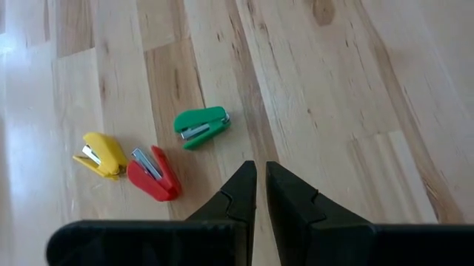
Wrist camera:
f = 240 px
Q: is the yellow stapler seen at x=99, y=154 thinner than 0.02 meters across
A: no
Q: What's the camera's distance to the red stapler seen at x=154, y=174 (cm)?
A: around 16.9 centimeters
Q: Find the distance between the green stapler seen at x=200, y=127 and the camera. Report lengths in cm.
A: around 17.2 centimeters
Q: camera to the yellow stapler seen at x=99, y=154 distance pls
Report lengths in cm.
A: around 17.5 centimeters
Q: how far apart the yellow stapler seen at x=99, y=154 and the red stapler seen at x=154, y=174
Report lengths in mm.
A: around 45 millimeters
